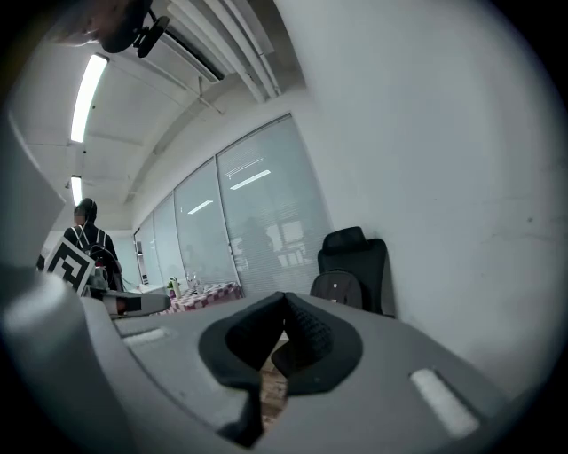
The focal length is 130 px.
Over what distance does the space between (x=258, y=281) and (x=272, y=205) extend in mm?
806

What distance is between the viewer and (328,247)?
3.274 feet

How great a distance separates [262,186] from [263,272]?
88.8 cm

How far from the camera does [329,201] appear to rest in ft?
3.60

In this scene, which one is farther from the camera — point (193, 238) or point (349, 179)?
point (193, 238)

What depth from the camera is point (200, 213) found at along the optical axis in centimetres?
168.5

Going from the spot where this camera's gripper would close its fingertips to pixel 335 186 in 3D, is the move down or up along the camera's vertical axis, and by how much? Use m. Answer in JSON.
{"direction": "up", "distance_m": 0.393}

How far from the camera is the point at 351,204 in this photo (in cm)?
103.2

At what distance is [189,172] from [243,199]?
1296 millimetres

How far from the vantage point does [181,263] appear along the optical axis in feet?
6.03

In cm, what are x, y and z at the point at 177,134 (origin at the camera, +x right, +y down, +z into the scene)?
(-235.9, -202.9, 212.4)

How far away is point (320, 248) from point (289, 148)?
3.387 ft

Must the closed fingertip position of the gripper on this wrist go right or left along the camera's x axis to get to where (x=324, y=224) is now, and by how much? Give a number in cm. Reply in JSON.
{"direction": "right", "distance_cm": 35.4}

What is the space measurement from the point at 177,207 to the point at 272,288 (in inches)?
81.07

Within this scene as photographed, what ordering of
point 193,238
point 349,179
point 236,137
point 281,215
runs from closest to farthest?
point 349,179 → point 281,215 → point 236,137 → point 193,238

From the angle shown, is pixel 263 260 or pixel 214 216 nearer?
pixel 263 260

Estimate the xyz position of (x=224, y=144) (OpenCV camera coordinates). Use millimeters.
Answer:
(-816, -1106, 1566)

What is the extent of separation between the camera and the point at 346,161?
1.04 m

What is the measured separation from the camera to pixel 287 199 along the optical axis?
124.8 cm

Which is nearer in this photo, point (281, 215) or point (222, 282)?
point (281, 215)

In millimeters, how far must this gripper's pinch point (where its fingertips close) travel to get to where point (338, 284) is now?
834

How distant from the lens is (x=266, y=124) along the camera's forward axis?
1362mm

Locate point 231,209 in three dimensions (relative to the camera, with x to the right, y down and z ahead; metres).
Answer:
(-0.614, -0.193, 1.482)

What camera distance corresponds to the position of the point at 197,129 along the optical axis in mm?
1847

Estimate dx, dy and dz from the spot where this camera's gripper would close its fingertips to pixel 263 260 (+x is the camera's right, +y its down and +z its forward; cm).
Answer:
(-20.7, 29.1, 121.8)

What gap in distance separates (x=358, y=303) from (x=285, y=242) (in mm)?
783

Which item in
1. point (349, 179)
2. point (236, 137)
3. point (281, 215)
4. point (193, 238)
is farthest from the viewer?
point (193, 238)
